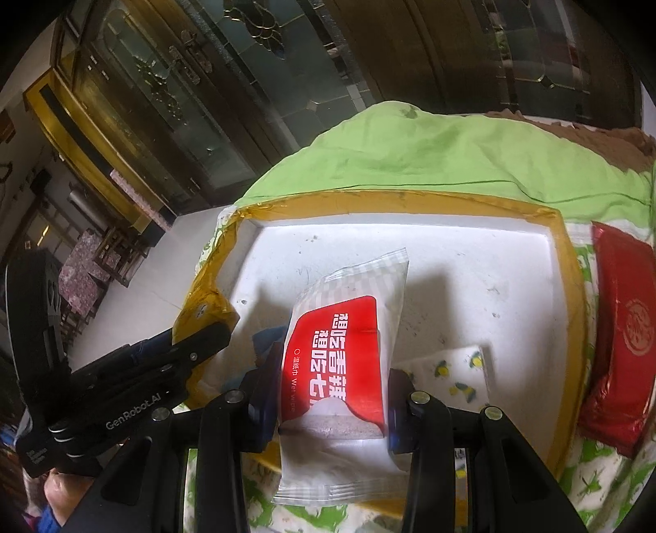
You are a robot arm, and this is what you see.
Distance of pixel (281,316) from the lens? 21 cm
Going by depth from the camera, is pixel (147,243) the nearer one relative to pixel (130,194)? no
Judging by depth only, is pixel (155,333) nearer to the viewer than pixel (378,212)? no
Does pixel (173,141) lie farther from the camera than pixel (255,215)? yes
